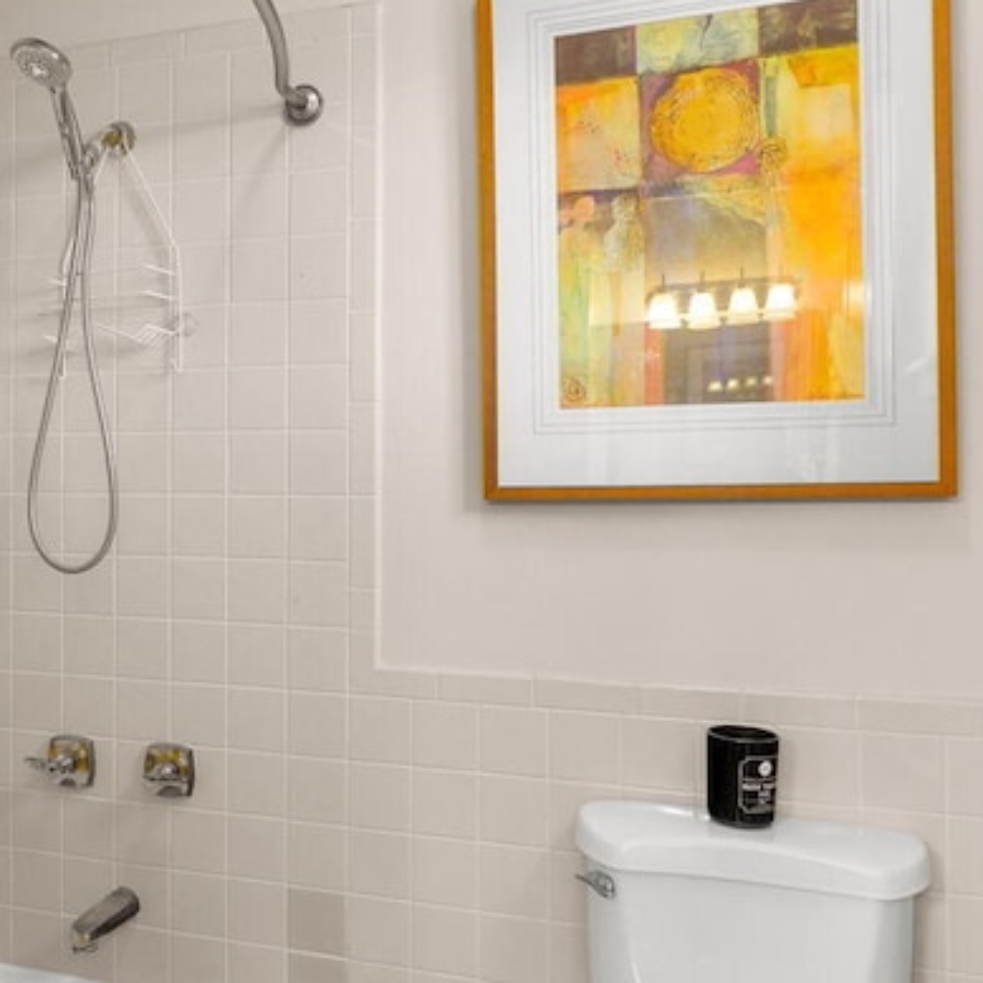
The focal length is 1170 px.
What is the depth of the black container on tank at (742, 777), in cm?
155.8
